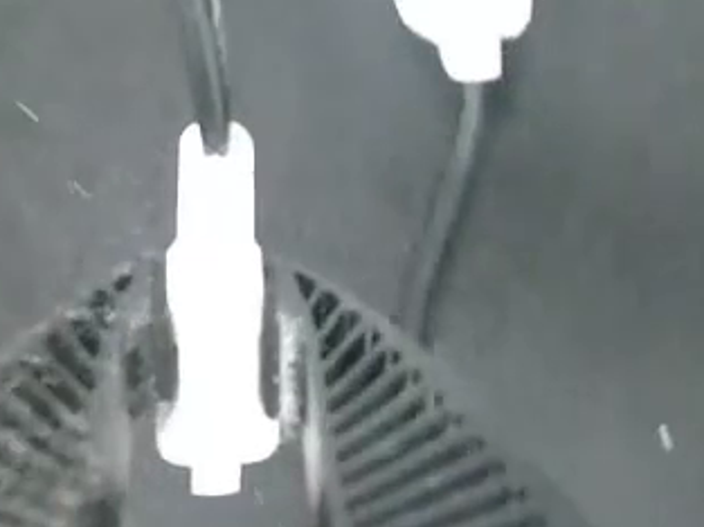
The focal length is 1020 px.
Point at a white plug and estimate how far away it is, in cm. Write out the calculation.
Pixel: (217, 429)
Edge pixels: (218, 156), (218, 494)
Apparent size = 494 − 156 = 338 px
Actual size ≈ 4.2 cm
Distance = focal length × actual size ÷ apparent size = 1020 × 4.2 ÷ 338 = 12.7 cm
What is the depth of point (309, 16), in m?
0.187
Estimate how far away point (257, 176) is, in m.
0.192
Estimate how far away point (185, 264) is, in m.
0.126
